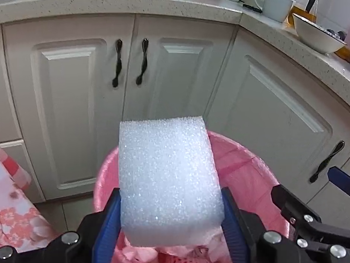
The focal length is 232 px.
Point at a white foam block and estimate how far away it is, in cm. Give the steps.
Position in the image: (165, 168)
Opposite edges: (119, 187), (218, 180)
Size in pixels = sqrt((218 - 119)**2 + (187 - 180)**2) = 99 px
Real size ~ 4.9 cm
Depth = focal length * real size / size in pixels = 232 * 4.9 / 99 = 11.5 cm
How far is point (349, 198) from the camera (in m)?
0.374
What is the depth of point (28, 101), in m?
0.481
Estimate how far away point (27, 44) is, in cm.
38.8
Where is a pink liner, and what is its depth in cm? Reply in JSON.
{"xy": [252, 183], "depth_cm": 32.5}
